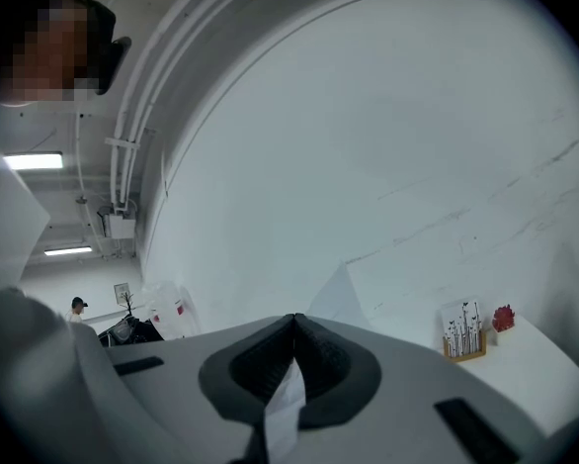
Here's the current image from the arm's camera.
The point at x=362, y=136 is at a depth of 32 cm.
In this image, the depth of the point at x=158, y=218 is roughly 141 cm.
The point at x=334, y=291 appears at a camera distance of 36 cm.
